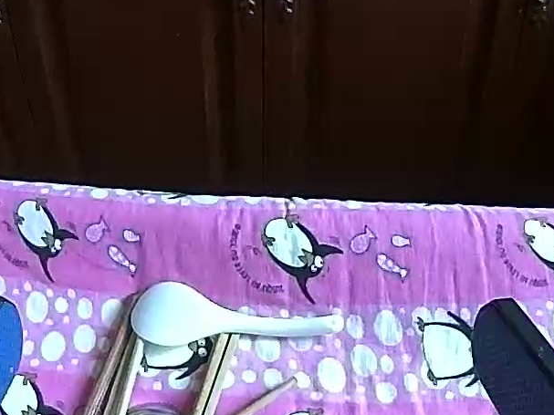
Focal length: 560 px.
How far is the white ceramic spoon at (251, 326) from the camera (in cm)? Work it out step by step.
True span ≈ 12.7 cm
Edges: (134, 308), (316, 336)
Span in pixels = sqrt((316 - 134)^2 + (336 - 308)^2) = 184 px
Depth = focal length * true span / span in pixels = 560 * 12.7 / 184 = 38.7 cm
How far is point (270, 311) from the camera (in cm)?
38.1
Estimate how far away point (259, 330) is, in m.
0.37
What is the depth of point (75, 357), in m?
0.36
